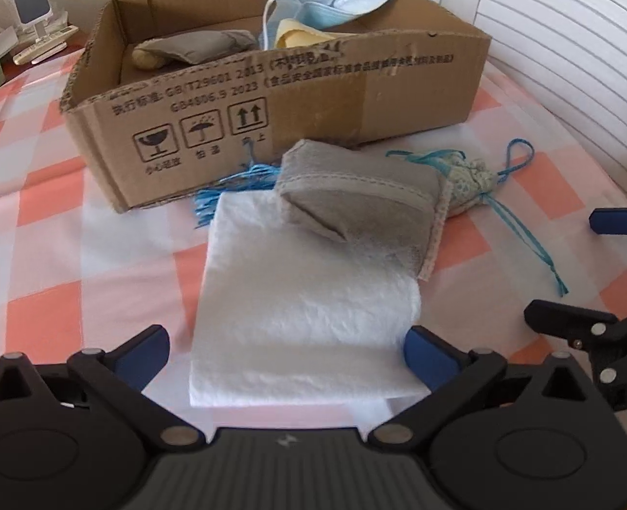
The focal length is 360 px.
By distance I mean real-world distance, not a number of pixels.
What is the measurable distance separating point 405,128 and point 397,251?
10.1 cm

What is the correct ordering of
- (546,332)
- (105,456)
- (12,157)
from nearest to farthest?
(105,456) < (546,332) < (12,157)

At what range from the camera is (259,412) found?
132 mm

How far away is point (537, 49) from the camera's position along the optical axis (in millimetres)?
320

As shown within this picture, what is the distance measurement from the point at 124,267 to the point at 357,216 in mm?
123

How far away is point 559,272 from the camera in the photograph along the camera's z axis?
181 mm

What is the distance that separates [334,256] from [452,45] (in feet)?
0.473

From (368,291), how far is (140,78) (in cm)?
25.1

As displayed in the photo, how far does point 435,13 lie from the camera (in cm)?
21.9

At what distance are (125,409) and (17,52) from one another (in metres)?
0.810

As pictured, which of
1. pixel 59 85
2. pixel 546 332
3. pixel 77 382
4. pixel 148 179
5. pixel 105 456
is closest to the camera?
pixel 105 456

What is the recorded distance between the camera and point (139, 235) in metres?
0.185

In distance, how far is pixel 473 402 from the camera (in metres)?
0.074

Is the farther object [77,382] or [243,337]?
[243,337]

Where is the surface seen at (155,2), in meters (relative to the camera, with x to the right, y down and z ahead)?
(-0.156, -0.258, 0.278)

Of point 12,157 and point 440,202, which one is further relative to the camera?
point 12,157

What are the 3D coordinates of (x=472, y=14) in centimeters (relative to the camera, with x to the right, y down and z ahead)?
(20.6, -29.5, 34.9)

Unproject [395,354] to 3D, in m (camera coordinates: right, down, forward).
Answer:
(0.032, 0.038, 0.135)

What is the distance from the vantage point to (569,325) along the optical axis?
136 millimetres

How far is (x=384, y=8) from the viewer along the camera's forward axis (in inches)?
10.68

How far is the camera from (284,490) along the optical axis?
0.154ft

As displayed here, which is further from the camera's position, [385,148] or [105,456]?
[385,148]

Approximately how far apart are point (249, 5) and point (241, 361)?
1.214 feet
